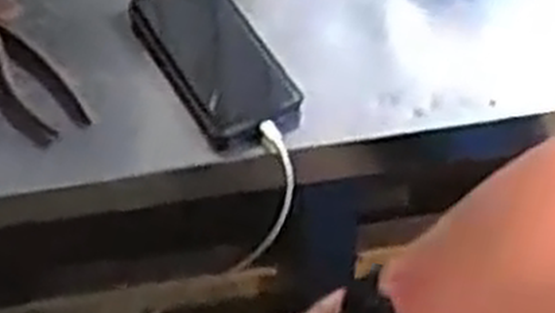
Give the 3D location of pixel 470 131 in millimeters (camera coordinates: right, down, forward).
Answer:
(158, -20, 862)

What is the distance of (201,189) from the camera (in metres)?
0.86

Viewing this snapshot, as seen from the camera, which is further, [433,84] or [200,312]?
[200,312]

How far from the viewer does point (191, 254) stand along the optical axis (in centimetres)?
130.6

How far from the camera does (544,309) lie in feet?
1.72

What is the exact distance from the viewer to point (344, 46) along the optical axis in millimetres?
920

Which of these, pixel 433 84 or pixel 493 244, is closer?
pixel 493 244

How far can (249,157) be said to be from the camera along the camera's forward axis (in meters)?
0.84

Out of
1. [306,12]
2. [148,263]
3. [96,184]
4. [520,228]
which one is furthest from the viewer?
[148,263]

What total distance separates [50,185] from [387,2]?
33.3cm

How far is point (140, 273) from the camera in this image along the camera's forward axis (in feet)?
4.37

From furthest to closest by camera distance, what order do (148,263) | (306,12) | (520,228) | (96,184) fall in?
(148,263)
(306,12)
(96,184)
(520,228)

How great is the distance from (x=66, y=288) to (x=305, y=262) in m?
0.30

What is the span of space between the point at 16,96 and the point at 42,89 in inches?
0.83

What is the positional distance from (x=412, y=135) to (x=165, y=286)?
62.4cm

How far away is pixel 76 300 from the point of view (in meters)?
1.37

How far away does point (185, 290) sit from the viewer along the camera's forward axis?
1.40 m

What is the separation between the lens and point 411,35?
927 mm

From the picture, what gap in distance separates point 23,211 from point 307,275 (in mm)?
596

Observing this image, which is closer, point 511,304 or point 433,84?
point 511,304

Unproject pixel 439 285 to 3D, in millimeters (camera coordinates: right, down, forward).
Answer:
(82, 65, 538)

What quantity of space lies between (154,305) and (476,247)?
3.118 feet

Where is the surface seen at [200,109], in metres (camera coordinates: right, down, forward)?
(-0.062, -0.038, 0.865)
